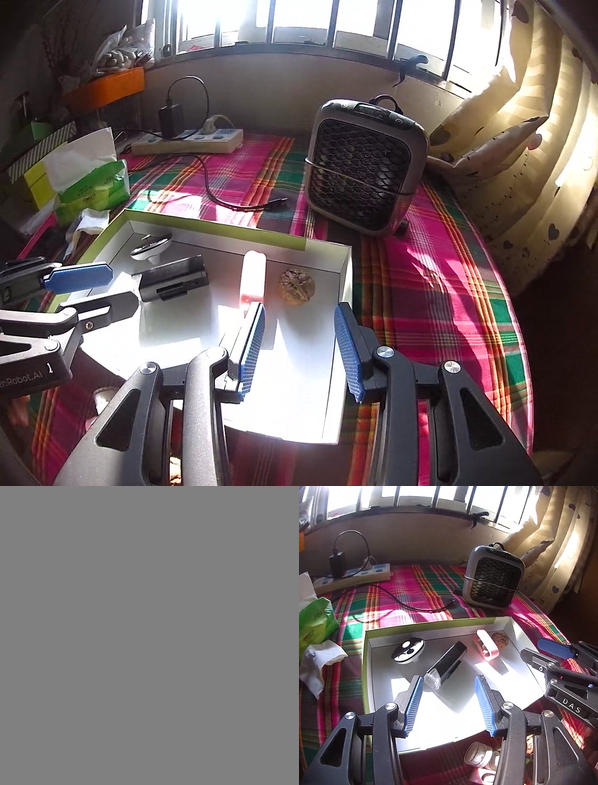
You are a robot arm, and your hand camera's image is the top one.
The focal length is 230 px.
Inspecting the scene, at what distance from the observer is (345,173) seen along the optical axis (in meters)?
0.21

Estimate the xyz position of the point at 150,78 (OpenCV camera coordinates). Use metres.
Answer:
(-0.410, -0.481, 0.405)

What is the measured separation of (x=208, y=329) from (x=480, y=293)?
287 mm

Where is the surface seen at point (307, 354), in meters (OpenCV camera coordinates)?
(0.007, 0.074, 0.154)

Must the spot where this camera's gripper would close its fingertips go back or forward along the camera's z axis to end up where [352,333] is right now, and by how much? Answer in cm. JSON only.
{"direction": "back", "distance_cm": 3.8}

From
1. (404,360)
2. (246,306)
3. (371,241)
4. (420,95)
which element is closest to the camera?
(404,360)

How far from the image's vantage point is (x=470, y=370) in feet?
0.47

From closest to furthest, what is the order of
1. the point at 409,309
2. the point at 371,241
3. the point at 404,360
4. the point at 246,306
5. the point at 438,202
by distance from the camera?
the point at 404,360
the point at 246,306
the point at 409,309
the point at 371,241
the point at 438,202

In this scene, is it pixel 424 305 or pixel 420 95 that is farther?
pixel 420 95

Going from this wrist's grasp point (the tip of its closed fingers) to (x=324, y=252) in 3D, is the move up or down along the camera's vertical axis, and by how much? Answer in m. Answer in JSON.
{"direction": "up", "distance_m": 0.036}

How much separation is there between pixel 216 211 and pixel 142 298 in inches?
5.38

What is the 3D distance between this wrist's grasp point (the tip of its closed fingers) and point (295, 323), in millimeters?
46

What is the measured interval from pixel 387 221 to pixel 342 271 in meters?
0.07

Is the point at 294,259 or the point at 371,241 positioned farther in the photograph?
the point at 371,241

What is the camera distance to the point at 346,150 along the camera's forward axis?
0.20 metres

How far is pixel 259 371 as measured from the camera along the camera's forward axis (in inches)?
5.63

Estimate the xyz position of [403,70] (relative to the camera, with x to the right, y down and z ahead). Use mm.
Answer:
(232, -395, 349)

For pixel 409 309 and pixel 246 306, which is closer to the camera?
pixel 246 306

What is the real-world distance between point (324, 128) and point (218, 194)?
0.16m

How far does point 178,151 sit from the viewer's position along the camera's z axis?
37.7cm

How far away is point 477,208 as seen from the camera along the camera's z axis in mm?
493

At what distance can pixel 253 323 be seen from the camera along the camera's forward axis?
0.327 feet

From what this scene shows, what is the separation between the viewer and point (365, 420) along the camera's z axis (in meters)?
0.12

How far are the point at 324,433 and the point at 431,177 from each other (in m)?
0.48

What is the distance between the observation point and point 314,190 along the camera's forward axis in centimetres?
24.2

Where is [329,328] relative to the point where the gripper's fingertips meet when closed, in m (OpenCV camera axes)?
(0.023, 0.024, 0.040)

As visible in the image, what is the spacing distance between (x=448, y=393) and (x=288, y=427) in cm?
10.8
